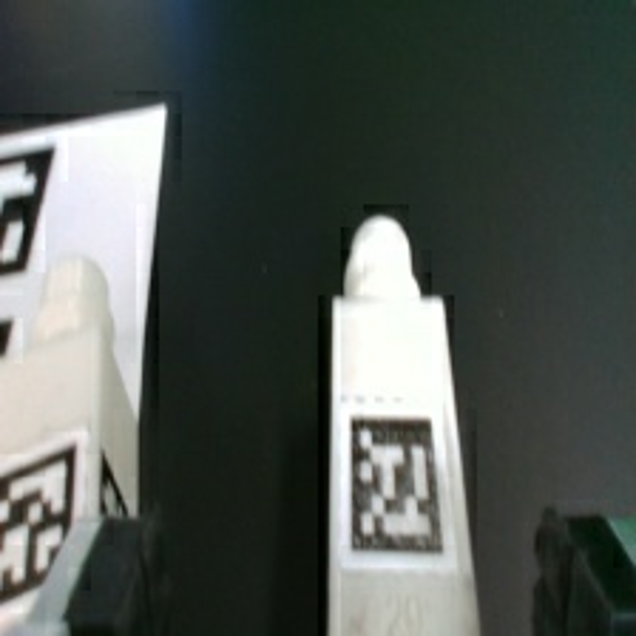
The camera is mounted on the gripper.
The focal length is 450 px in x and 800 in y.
What's the depth of the surface at <333, 146> in this frame?
About 204 mm
How much extra depth does the surface at <535, 296> have over the surface at <427, 393>?
About 59 mm
camera to the surface at <268, 279> distance pls
About 173 mm
Could you estimate how far the surface at <438, 557> is from the camera?
About 92 mm
